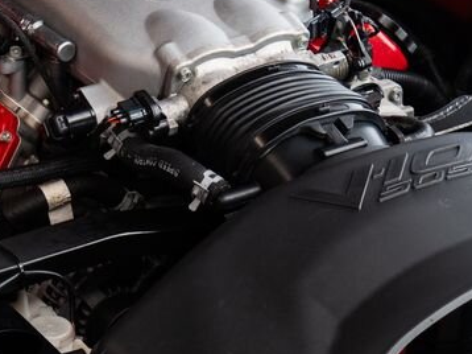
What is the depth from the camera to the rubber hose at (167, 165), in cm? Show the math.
Edge pixels: (112, 135), (216, 200)
True size parallel to the image plane ≈ 10.3 cm
Size in the image = √((216 - 112)² + (200 - 135)²) = 123 px
Focal length ≈ 1950 px
Distance = focal length × true size / size in the image = 1950 × 10.3 / 123 = 163.3 cm
